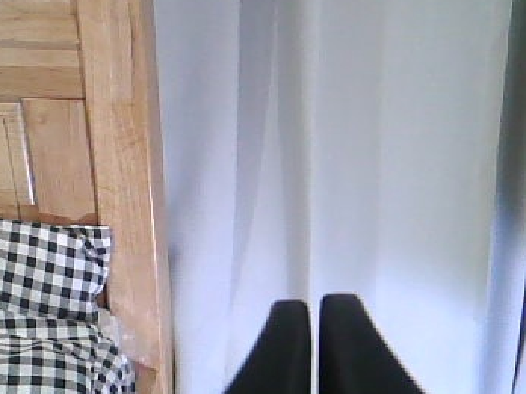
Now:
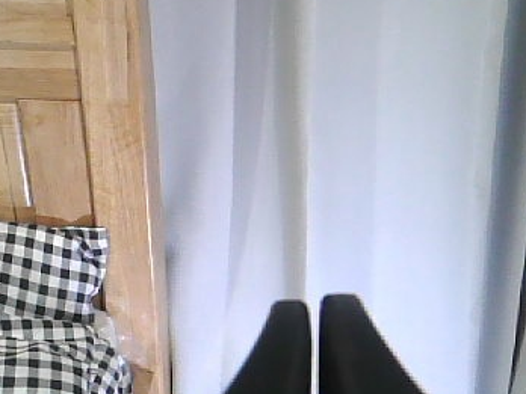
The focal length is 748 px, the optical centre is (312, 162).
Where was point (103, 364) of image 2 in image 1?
[107, 363]
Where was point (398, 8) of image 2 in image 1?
[402, 7]
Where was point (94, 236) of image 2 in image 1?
[98, 234]
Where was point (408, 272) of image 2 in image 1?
[412, 272]
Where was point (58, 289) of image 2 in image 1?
[62, 287]
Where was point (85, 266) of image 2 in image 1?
[89, 265]
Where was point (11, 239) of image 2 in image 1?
[15, 237]
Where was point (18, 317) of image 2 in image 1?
[22, 316]
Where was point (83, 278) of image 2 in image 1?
[87, 277]
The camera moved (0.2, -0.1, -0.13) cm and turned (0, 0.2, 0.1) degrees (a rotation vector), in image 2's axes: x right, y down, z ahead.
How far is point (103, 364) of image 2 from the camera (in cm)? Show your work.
In image 1: (107, 363)
Lens distortion: small
With the camera's turn undone = (107, 363) rotated by (0, -0.2, -0.1) degrees = (105, 364)
Disparity in x = 105 - 103 = 2 px, too small to triangulate
Estimated depth ≈ 77.3 cm
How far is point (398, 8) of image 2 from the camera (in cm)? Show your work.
In image 1: (402, 7)
Lens distortion: small
With the camera's turn undone = (402, 7) rotated by (0, -0.2, -0.1) degrees = (399, 7)
Disparity in x = 399 - 398 = 1 px, too small to triangulate
Estimated depth ≈ 83.5 cm
